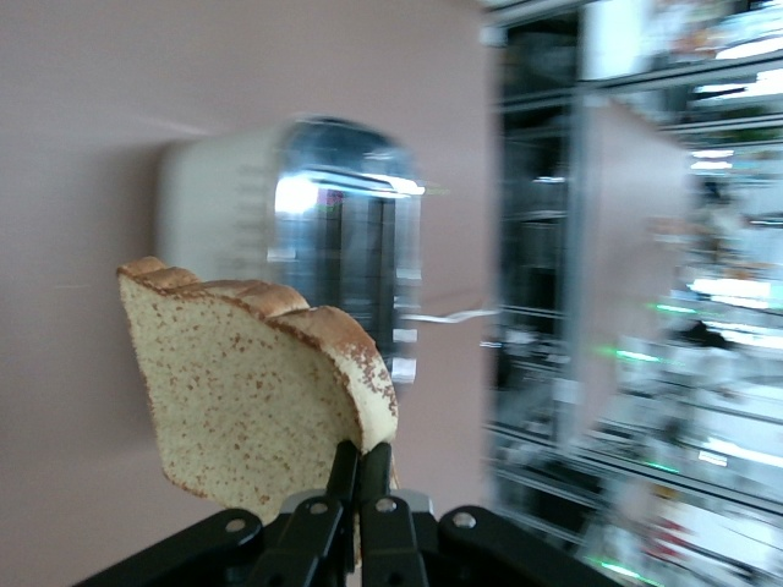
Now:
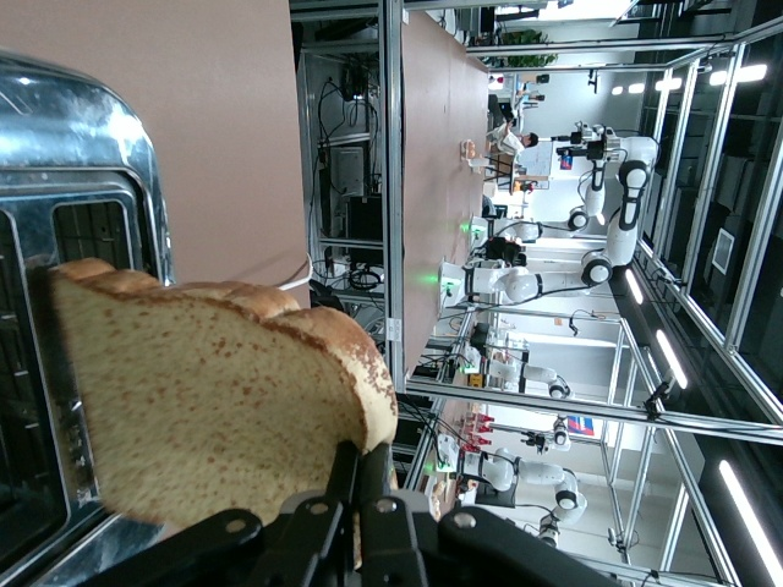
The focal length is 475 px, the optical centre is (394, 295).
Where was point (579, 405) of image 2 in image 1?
out of view
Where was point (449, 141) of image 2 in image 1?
[638, 216]
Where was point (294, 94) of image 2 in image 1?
[491, 166]
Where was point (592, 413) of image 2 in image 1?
out of view
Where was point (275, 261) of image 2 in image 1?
[463, 294]
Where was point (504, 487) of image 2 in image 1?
out of view
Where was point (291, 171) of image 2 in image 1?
[483, 225]
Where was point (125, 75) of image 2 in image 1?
hidden
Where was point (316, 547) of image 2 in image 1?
on the gripper
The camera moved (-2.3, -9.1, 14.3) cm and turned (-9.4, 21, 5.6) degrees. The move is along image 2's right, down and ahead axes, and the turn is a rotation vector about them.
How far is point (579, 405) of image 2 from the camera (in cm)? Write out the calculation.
In image 1: out of view, so can't triangulate
Depth ~ 159.9 cm
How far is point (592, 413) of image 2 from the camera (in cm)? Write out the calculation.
In image 1: out of view, so can't triangulate
Depth ~ 158.1 cm
